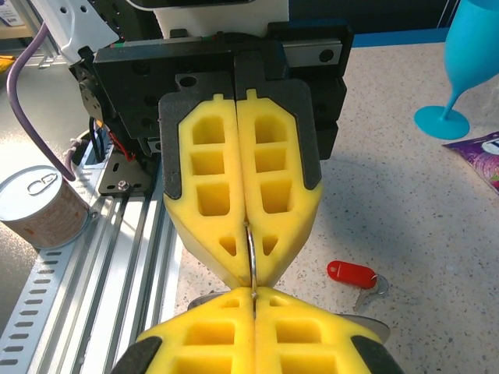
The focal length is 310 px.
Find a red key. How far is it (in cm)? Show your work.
Location: (354, 274)
Opposite edges: (327, 267), (376, 280)
Apparent span = sqrt((376 - 327)^2 + (280 - 267)^2) = 51 px
Real span ≈ 4.9 cm
Distance from the camera = focal length * real span / apparent span = 310 * 4.9 / 51 = 29.8 cm
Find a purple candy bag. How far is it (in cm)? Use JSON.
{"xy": [480, 151], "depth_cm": 37.6}
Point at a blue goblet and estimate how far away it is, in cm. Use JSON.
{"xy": [472, 43], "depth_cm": 32.8}
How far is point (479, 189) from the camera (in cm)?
36.7
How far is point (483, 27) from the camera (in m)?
0.311
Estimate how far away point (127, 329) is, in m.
0.291
